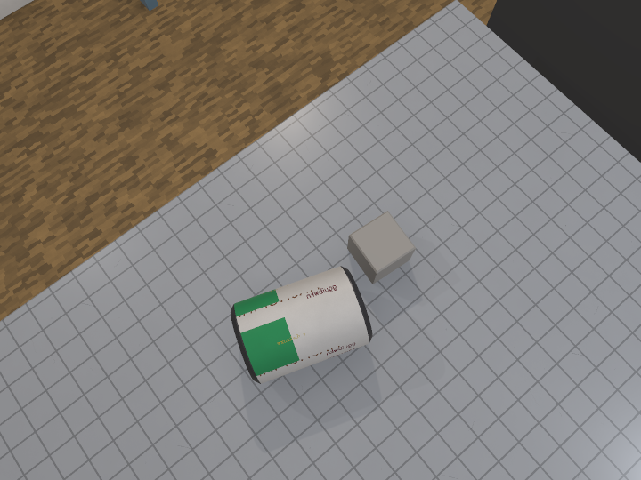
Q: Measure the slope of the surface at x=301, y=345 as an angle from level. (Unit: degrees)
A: 36°
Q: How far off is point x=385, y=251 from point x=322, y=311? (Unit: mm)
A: 89 mm
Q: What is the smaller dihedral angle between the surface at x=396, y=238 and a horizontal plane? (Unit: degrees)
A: 0°
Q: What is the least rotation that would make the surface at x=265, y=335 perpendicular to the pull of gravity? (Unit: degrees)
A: 8°
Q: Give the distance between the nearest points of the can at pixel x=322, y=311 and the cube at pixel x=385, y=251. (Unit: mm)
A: 20 mm
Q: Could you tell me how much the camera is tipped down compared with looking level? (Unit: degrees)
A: 72°
